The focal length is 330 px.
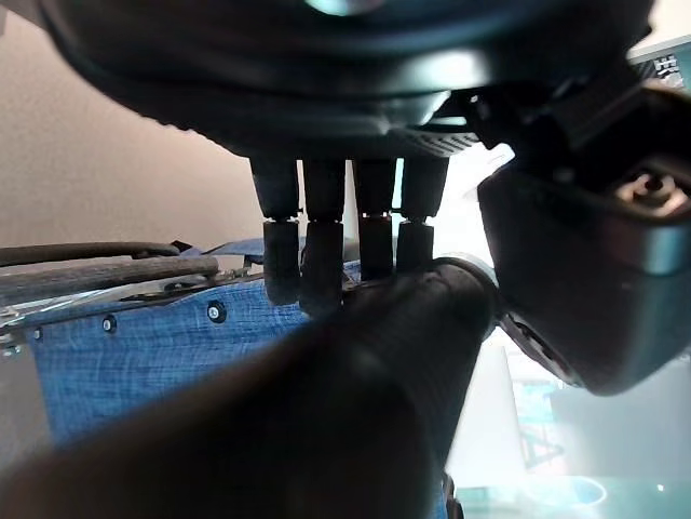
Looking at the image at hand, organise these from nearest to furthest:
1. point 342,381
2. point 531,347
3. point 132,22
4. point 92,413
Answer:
point 132,22 < point 342,381 < point 531,347 < point 92,413

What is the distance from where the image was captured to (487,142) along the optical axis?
0.07 metres

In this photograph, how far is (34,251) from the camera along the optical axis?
8.51 inches

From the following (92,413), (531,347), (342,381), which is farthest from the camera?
(92,413)

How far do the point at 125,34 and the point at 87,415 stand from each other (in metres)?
0.47

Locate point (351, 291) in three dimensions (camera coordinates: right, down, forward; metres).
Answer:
(-0.003, 0.007, 0.112)

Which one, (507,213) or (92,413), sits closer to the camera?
(507,213)

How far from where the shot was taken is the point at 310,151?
0.259 ft

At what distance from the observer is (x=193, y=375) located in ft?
0.96

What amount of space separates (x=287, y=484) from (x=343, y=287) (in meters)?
0.07

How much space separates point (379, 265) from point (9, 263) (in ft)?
0.86

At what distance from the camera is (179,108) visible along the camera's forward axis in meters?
0.06

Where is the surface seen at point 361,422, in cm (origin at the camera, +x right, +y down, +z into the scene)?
(0.0, 2.9, 6.3)

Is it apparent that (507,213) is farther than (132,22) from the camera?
Yes

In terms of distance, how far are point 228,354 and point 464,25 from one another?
286mm

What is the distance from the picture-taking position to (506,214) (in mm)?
71

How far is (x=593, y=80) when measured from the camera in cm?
5.6

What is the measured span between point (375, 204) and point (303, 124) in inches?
2.24

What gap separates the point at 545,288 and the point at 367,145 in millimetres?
53

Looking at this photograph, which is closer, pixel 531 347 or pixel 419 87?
pixel 419 87

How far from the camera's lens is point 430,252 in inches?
4.91

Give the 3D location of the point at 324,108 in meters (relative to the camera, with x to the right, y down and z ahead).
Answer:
(-0.007, -0.032, 0.063)

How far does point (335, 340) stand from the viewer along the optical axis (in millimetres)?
77
